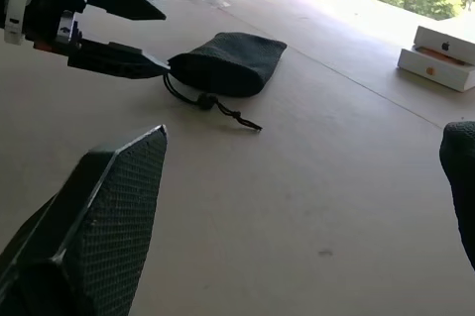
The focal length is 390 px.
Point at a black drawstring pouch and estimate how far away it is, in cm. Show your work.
Location: (235, 64)
Endpoints: (174, 57), (264, 84)
Span in the image = sqrt((264 - 174)**2 + (84 - 57)**2) = 94 px
Actual span ~ 9.5 cm
Distance from the camera = focal length * actual span / span in the image = 390 * 9.5 / 94 = 39.4 cm
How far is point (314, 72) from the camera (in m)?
0.483
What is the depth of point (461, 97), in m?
0.462
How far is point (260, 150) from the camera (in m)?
0.323
